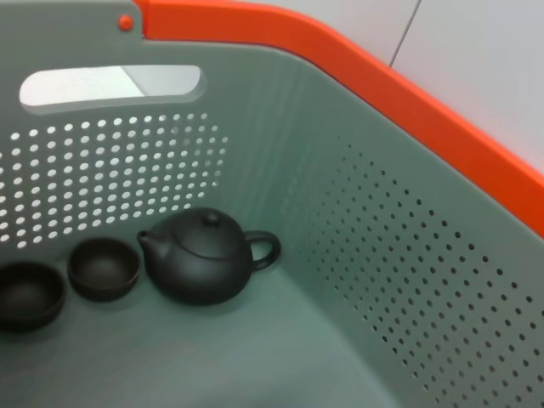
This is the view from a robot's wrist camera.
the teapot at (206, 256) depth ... 0.35 metres
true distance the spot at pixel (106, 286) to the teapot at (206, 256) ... 0.07 metres
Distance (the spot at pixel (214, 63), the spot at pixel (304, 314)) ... 0.20 metres
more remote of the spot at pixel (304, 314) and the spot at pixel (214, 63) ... the spot at pixel (304, 314)
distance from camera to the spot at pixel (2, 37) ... 0.25 metres
